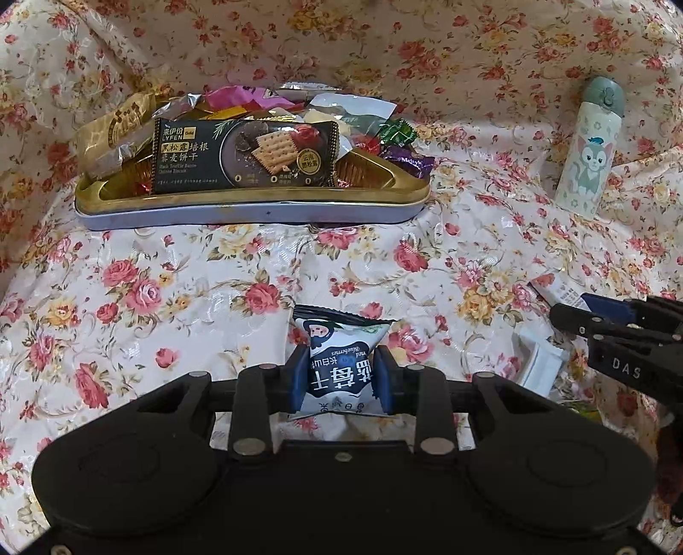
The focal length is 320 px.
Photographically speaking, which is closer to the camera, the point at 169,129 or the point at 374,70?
the point at 169,129

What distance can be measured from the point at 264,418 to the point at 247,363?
9.7cm

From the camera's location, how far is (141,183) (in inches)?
7.84

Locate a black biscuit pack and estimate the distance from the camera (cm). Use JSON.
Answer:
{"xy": [247, 154], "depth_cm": 20.3}

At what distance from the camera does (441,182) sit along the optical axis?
30.3cm

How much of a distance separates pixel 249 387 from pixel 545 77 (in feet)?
1.479

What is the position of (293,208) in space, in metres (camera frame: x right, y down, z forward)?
(-0.036, -0.049, 0.215)

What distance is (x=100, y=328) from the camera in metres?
0.154

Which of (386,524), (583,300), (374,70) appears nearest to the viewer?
(386,524)

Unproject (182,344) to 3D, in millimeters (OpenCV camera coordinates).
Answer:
(-93, 37, 162)

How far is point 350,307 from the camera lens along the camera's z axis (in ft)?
0.637

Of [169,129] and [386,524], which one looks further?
[169,129]

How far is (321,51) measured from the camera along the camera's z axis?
0.286m

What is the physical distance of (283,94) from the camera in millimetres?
275

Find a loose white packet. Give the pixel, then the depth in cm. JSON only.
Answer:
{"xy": [538, 363], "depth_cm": 16.1}

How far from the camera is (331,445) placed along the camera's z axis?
0.204 ft

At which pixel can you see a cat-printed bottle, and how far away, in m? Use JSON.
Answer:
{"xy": [591, 145], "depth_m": 0.282}

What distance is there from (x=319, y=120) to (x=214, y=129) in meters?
0.086

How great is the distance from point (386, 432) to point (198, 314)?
4.94 inches

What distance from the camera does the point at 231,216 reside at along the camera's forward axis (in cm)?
21.2

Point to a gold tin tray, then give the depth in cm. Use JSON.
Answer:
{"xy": [257, 205], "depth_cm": 20.9}
